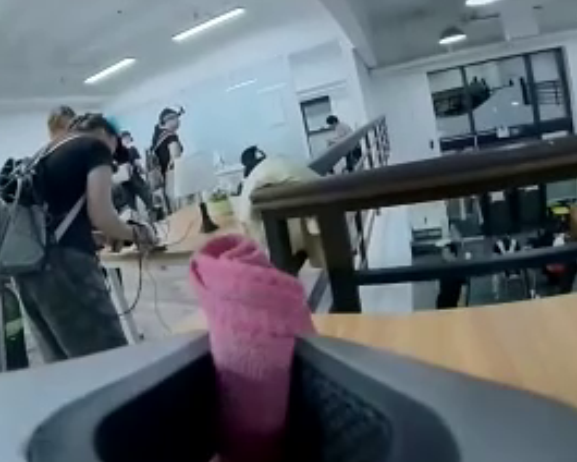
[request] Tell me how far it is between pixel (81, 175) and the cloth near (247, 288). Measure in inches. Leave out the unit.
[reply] 46.3
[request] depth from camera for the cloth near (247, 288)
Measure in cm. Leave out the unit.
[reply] 9.8
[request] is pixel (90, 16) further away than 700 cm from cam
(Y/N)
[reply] N
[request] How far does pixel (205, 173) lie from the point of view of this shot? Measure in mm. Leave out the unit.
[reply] 1399
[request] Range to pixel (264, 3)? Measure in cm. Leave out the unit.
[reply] 451.9
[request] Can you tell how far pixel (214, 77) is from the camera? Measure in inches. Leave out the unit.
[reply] 208.5
